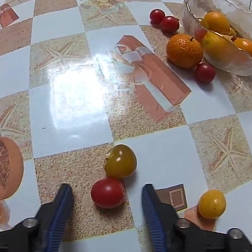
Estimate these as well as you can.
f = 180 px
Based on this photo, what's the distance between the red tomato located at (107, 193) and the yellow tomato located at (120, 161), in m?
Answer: 0.021 m
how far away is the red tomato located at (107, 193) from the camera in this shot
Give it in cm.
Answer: 10.9 cm
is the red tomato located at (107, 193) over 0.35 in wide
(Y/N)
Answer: Y
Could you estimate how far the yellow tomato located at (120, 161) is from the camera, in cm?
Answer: 11.4 cm
